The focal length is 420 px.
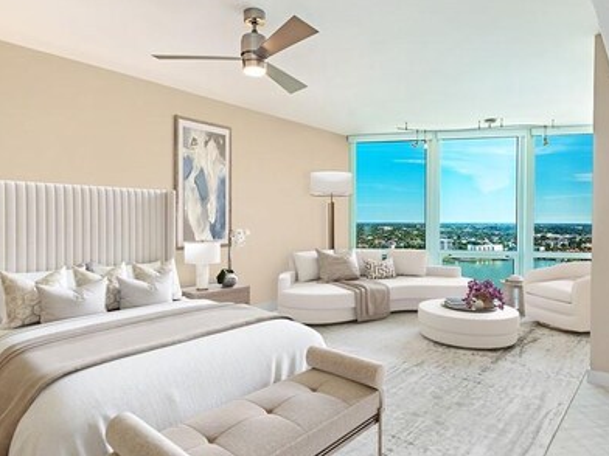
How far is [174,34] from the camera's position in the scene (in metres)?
3.23

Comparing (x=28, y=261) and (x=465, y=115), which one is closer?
(x=28, y=261)

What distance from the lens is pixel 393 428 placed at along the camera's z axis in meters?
2.66

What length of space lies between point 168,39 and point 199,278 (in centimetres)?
235

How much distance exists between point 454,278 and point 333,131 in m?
3.00

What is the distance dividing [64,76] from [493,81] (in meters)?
4.07

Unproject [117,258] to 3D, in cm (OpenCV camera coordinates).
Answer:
(-177, 28, 410)

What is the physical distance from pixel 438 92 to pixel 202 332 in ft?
11.9

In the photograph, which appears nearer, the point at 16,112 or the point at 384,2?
the point at 384,2

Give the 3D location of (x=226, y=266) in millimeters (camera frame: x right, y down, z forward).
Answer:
(-964, 466, 5320)

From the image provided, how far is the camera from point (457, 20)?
2865 millimetres

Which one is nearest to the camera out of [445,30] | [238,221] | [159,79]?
[445,30]

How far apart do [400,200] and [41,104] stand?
5361mm

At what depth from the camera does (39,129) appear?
370 centimetres

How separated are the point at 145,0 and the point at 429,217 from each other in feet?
18.0

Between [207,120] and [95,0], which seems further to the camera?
[207,120]

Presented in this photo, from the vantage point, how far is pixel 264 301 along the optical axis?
229 inches

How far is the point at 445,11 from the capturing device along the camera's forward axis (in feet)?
8.97

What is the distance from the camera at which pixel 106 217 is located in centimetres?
404

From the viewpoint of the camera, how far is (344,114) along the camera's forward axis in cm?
575

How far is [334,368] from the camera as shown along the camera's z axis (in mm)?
2420

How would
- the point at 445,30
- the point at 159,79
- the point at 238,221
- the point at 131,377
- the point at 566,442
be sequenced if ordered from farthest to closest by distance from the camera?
1. the point at 238,221
2. the point at 159,79
3. the point at 445,30
4. the point at 566,442
5. the point at 131,377

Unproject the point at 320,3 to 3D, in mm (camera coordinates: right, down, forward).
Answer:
(109, -1440, 2673)
